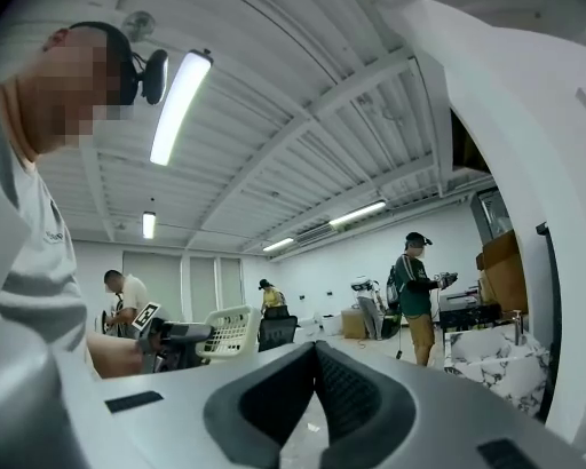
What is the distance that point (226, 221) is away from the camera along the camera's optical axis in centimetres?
367.9

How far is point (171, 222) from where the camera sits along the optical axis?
337.5 centimetres

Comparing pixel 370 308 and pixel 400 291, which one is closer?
pixel 400 291

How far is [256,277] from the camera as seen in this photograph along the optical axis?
5139 millimetres

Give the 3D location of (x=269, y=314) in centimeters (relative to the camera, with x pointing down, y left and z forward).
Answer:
(99.4, 31.5, 205.0)

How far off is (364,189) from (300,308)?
13.132ft

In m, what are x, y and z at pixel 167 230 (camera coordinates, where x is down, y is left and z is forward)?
(-0.152, 2.884, 3.645)

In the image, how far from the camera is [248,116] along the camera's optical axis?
61.58 inches

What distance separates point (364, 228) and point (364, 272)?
3.616 feet

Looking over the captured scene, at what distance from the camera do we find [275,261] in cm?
534.9

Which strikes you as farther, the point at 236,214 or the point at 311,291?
the point at 311,291

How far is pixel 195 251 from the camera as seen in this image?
4592 mm

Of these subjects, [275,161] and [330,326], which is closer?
[275,161]

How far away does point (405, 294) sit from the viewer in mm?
1368

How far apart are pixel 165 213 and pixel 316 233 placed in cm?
333.9

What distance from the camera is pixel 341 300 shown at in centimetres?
419.5

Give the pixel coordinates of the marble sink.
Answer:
(503, 367)

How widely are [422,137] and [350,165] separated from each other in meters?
1.050
